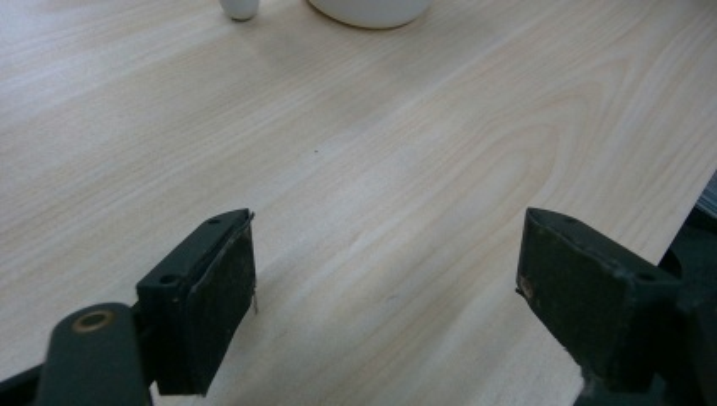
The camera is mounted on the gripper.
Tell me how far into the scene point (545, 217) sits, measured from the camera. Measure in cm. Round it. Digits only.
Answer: 9
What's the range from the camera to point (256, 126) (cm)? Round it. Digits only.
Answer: 14
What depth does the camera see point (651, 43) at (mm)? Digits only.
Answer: 210
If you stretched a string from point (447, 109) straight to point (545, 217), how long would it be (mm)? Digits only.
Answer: 86
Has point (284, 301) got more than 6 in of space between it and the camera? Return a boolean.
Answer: False
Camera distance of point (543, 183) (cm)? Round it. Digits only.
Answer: 15
